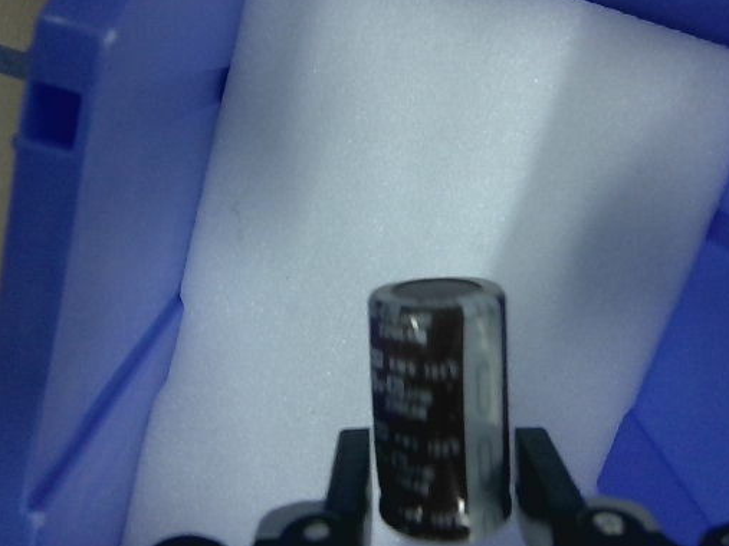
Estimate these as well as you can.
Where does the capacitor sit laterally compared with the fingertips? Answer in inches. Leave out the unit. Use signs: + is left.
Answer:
0.1
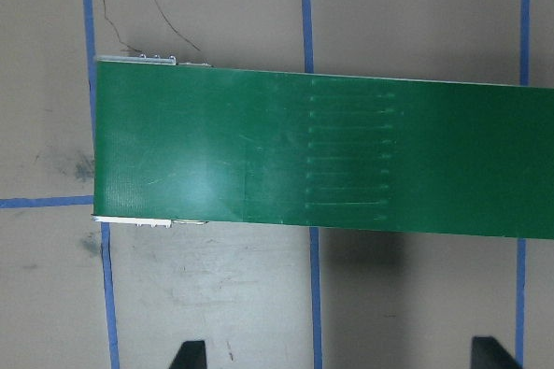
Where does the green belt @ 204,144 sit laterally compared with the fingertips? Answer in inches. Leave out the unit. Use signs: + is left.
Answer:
4.3
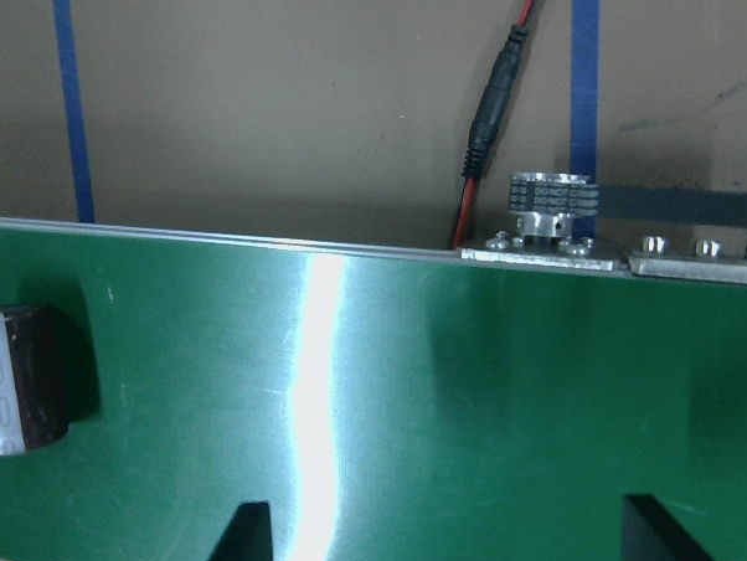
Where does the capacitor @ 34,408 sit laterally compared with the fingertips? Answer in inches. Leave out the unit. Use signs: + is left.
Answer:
5.9
